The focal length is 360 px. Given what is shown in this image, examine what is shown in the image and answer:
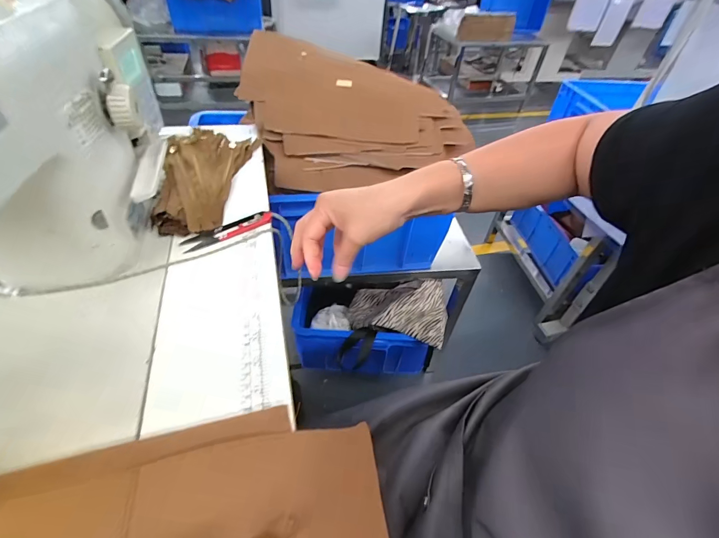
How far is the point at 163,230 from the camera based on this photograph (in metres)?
0.408

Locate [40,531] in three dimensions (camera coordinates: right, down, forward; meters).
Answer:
(-0.193, 0.159, 0.216)

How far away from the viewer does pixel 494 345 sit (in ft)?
4.408

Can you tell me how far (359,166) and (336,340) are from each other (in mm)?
403

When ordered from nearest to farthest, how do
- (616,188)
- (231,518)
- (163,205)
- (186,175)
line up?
(231,518), (616,188), (163,205), (186,175)

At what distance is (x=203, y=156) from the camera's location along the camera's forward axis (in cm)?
50.0

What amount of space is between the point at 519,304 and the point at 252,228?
1.214 m

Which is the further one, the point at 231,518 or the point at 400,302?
the point at 400,302

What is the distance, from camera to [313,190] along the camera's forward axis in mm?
645

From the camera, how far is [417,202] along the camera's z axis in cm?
35.8

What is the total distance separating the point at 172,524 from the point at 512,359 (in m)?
1.303

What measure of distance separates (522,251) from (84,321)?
1.423 meters

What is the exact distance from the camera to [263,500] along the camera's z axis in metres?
0.238

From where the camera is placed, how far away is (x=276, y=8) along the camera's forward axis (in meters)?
2.346

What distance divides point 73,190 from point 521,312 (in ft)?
4.549

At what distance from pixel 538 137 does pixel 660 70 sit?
0.598 metres

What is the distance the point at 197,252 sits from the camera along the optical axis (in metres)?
0.396

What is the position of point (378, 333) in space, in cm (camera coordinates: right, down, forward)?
(4.4, 14.9, 83.3)

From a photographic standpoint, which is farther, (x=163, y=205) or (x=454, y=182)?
(x=163, y=205)

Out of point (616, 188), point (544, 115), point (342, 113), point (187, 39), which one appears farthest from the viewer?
point (544, 115)

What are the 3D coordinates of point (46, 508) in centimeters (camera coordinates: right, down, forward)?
(-19.6, 15.1, 22.5)

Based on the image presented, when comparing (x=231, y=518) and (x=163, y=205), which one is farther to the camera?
(x=163, y=205)

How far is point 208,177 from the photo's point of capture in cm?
47.2
